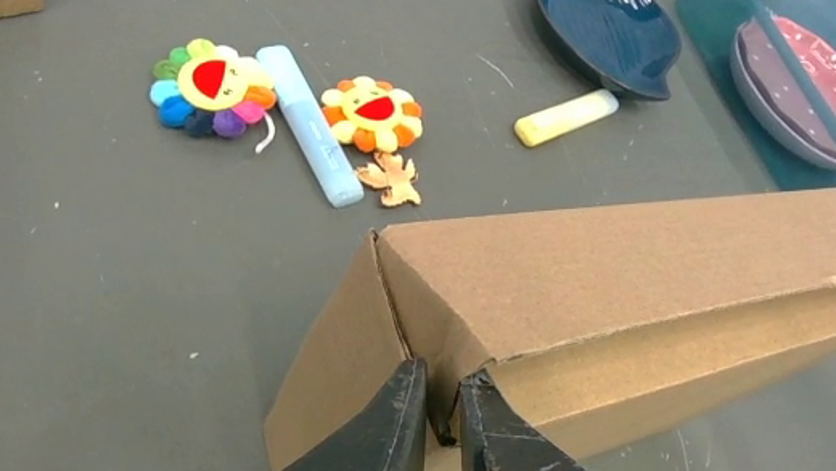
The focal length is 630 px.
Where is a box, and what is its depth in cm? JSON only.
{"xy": [614, 322], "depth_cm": 15.3}
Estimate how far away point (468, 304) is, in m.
0.144
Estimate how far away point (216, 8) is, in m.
0.424
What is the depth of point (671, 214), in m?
0.213
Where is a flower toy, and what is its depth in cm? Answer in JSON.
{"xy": [208, 92], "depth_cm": 36.9}
